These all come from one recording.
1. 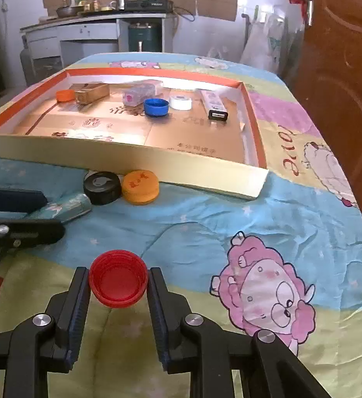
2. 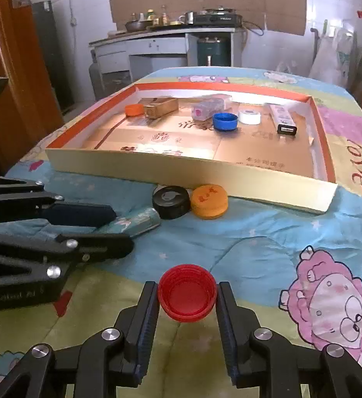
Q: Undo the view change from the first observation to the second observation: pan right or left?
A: right
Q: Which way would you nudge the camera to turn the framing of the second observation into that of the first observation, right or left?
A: right
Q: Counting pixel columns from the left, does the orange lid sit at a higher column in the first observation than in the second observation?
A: no
